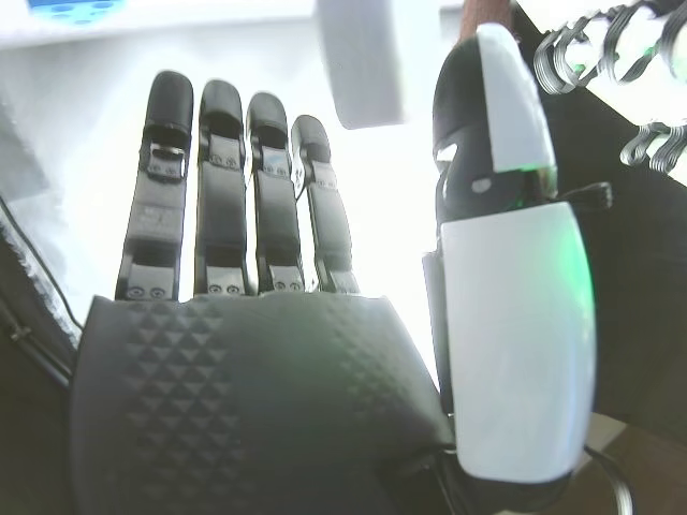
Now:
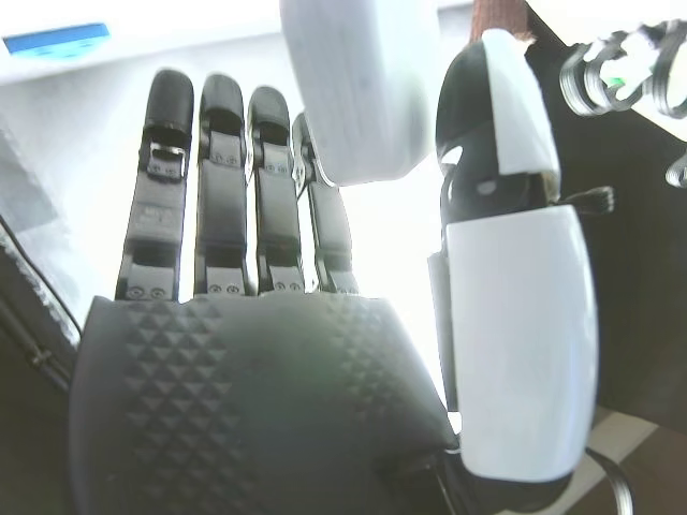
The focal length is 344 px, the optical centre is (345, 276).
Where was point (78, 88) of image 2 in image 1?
[80, 59]
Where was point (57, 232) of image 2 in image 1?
[47, 203]
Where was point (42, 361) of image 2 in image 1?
[21, 337]
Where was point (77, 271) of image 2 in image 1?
[66, 245]
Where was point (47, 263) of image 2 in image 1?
[34, 234]
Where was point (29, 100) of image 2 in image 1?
[29, 66]
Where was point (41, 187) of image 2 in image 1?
[34, 156]
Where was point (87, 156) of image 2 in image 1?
[84, 127]
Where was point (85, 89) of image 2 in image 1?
[86, 60]
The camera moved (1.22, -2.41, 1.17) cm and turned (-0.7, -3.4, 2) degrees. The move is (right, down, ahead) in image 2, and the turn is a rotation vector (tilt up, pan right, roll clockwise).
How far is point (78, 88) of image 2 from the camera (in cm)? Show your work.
In image 1: (80, 59)
Lens distortion: too large to triangulate
Depth by eye ≈ 31.1 cm
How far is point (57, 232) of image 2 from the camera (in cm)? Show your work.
In image 1: (47, 203)
Lens distortion: too large to triangulate
Depth by eye ≈ 35.9 cm
